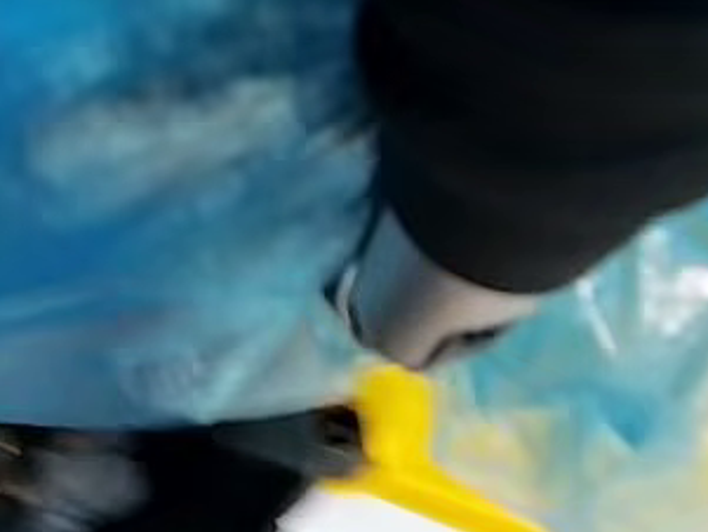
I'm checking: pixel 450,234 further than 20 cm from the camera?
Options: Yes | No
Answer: No
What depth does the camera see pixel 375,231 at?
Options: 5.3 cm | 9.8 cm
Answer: 9.8 cm
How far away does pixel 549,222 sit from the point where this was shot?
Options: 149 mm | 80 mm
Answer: 80 mm
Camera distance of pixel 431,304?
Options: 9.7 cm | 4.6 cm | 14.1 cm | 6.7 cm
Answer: 9.7 cm
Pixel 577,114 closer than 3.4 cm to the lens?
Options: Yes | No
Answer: No
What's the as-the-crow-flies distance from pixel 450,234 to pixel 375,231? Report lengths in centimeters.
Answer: 1.5 cm
